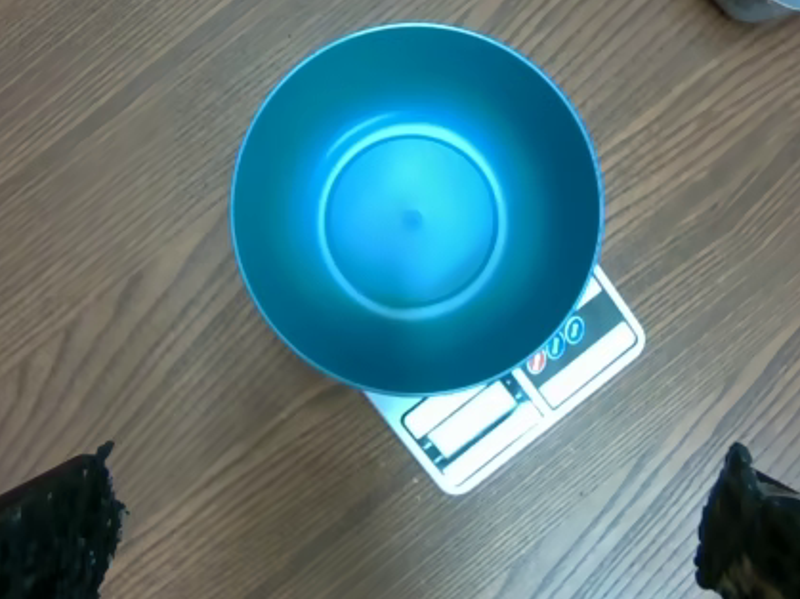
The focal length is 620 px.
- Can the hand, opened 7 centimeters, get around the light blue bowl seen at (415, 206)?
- no
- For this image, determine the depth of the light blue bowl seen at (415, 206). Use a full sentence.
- The light blue bowl seen at (415, 206) lies at roughly 34.2 centimeters from the camera.
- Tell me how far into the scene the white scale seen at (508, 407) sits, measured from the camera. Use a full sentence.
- From the lens, the white scale seen at (508, 407) is about 36.4 centimeters away.
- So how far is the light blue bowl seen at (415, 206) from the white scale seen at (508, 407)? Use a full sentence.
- The real-world distance between the light blue bowl seen at (415, 206) and the white scale seen at (508, 407) is approximately 12.9 centimeters.
